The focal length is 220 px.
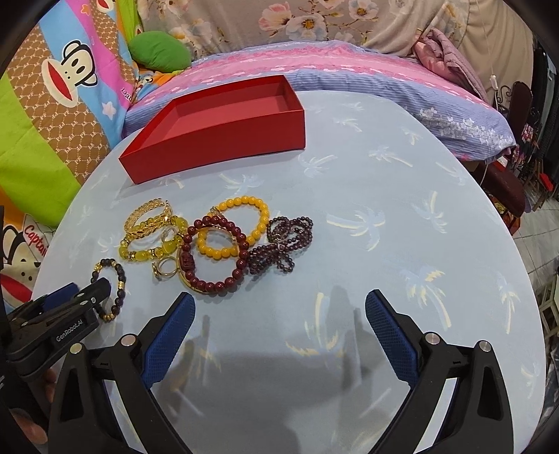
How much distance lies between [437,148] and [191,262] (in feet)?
1.107

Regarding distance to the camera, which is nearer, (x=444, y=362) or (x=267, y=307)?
(x=444, y=362)

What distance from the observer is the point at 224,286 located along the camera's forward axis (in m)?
0.143

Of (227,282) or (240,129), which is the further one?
(240,129)

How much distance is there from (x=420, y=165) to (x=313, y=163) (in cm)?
13.4

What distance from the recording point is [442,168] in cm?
20.7

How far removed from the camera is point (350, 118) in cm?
29.0

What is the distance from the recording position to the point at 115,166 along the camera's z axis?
309mm

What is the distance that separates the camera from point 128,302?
0.148 m

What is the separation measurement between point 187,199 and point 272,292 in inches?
5.42

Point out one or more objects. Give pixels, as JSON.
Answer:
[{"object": "orange bead bracelet", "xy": [234, 227]}, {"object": "gold ring", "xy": [164, 269]}, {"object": "dark brown bead bracelet", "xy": [120, 279]}, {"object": "yellow stone bracelet", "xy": [139, 253]}, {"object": "dark red bead bracelet", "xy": [217, 283]}, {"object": "garnet strand", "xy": [283, 244]}]

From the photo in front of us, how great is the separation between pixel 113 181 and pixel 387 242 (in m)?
0.393

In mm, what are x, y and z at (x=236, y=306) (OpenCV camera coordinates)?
(-31, 49, 142)

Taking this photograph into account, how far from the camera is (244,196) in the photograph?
0.647 ft

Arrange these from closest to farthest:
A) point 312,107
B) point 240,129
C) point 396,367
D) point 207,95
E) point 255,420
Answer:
point 396,367 < point 255,420 < point 240,129 < point 312,107 < point 207,95

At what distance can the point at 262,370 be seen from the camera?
4.51 inches

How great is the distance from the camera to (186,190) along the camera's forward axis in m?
0.222

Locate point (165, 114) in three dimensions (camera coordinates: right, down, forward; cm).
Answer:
(-22.2, -23.2, 32.6)
